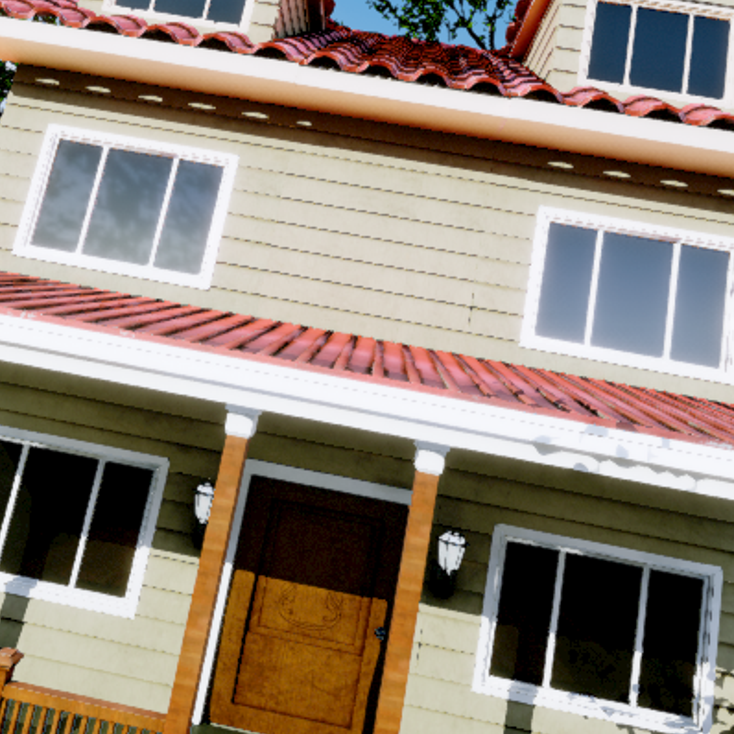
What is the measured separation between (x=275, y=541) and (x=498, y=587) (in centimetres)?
203

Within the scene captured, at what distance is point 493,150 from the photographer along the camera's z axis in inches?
224

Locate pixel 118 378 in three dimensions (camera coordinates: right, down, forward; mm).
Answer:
(-1525, 58, 3604)

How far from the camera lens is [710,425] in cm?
421

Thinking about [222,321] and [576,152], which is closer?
[222,321]

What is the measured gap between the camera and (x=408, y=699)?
545 cm

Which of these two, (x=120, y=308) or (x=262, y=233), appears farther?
(x=262, y=233)

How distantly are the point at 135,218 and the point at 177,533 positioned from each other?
3.04 metres

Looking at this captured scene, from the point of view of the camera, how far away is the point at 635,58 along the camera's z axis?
5797 mm

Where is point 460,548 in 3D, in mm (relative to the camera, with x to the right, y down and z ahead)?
(769, 1484, 5195)

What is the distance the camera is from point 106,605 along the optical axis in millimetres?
5462

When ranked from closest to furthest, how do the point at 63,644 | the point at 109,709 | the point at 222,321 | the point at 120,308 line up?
the point at 109,709
the point at 120,308
the point at 222,321
the point at 63,644

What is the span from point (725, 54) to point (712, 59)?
0.15m

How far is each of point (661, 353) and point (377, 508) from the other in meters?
3.03

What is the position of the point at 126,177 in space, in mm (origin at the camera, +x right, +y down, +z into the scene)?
(-2442, -1925, 5707)

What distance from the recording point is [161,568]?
5.49 meters

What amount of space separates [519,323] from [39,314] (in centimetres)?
402

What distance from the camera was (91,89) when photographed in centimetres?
569

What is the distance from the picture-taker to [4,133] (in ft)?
18.6

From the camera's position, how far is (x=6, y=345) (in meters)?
3.61

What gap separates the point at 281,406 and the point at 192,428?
2258mm

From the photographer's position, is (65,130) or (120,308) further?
(65,130)

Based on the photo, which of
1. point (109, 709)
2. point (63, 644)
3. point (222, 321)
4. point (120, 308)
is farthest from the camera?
point (63, 644)
